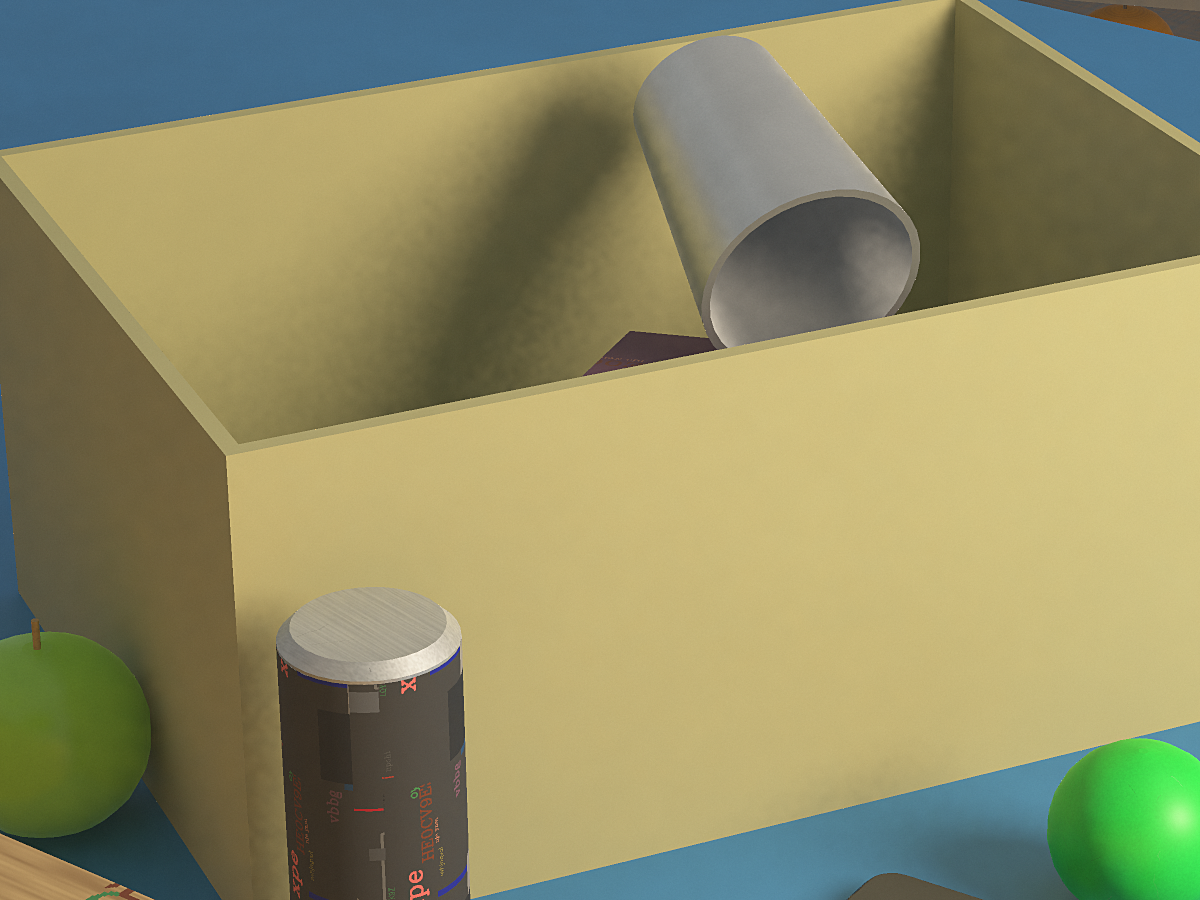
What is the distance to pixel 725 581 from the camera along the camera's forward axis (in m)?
1.267

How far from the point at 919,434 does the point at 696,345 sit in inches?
6.54

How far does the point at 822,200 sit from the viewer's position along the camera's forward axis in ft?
4.654

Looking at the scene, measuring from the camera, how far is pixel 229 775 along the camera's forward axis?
1240 mm

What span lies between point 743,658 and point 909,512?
70 mm

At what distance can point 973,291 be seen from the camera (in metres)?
1.551

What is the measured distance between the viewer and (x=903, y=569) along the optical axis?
4.242 ft

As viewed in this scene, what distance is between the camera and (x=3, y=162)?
1.383 m

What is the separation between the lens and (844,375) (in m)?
1.253

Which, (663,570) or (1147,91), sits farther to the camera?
(1147,91)

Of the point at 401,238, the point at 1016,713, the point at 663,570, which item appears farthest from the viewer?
the point at 401,238

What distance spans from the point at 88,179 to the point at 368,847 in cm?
33.9

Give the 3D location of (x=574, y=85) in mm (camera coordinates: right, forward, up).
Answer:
(-9, 1468, 132)

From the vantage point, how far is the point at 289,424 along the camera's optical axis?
1477mm

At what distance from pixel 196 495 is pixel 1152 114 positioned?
390mm

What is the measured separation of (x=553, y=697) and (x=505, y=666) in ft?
0.070

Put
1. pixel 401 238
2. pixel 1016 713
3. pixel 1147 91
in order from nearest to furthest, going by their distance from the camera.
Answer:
pixel 1016 713 < pixel 401 238 < pixel 1147 91

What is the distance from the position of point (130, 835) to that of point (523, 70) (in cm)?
32.3

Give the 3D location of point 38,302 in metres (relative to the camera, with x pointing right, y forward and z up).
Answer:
(-0.187, 1.354, 0.049)

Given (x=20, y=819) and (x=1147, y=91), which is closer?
(x=20, y=819)

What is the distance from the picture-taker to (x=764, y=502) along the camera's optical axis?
126.0 centimetres

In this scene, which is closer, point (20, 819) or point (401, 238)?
point (20, 819)

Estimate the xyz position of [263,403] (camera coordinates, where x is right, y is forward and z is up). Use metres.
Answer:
(-0.122, 1.469, 0.017)
